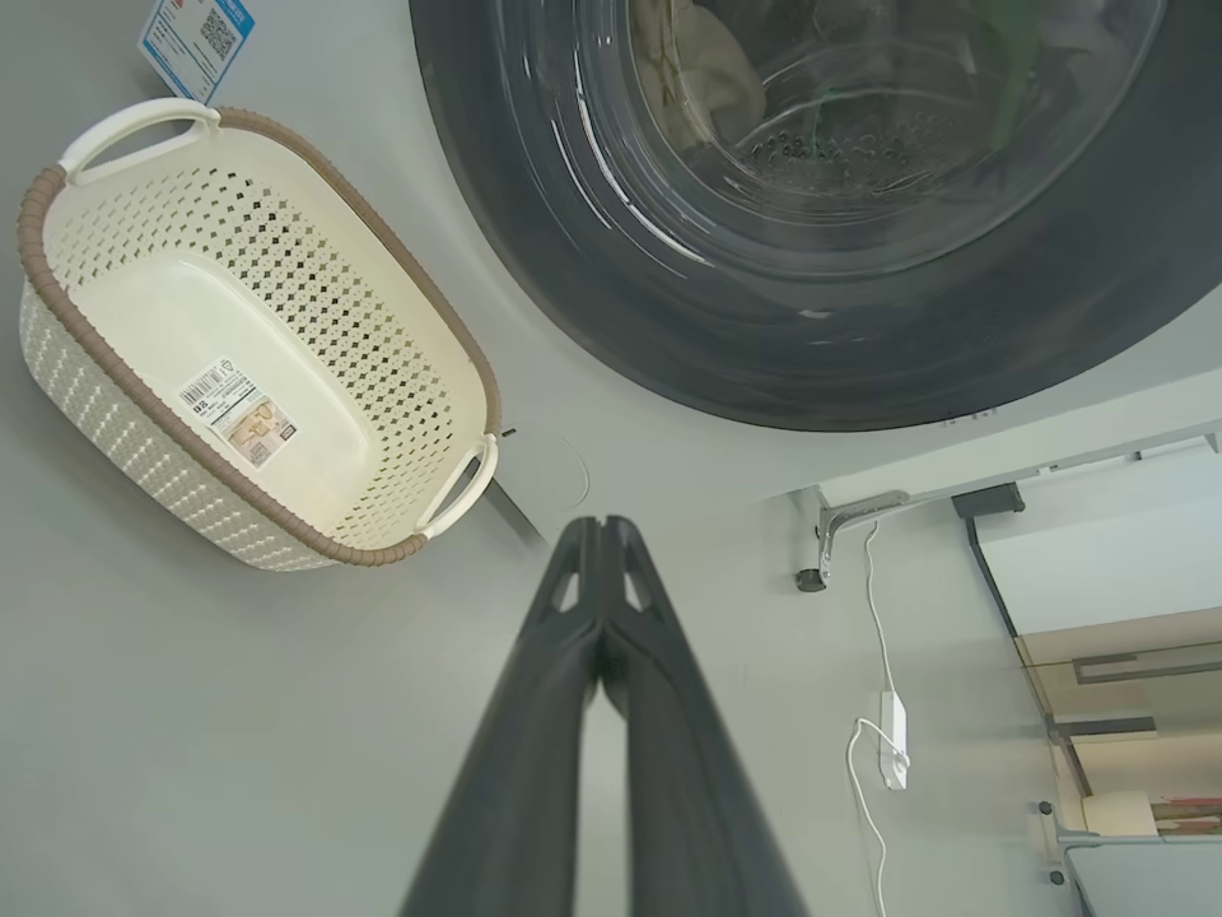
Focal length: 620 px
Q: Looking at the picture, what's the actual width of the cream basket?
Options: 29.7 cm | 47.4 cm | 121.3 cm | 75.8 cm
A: 29.7 cm
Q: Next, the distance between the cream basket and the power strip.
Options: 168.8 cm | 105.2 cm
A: 168.8 cm
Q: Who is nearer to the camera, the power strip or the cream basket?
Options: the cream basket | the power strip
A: the cream basket
